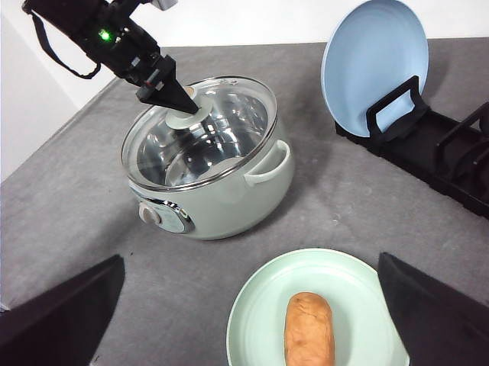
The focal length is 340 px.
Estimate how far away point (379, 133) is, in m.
0.54
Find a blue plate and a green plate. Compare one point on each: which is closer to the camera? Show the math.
Blue plate: pixel (377, 47), depth: about 53.7 cm
Green plate: pixel (367, 341), depth: about 37.8 cm
Compare the depths: 37.8 < 53.7
Answer: green plate
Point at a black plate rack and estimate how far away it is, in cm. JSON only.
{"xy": [442, 150], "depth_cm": 45.0}
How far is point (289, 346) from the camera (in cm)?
35.3
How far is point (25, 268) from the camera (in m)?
0.61
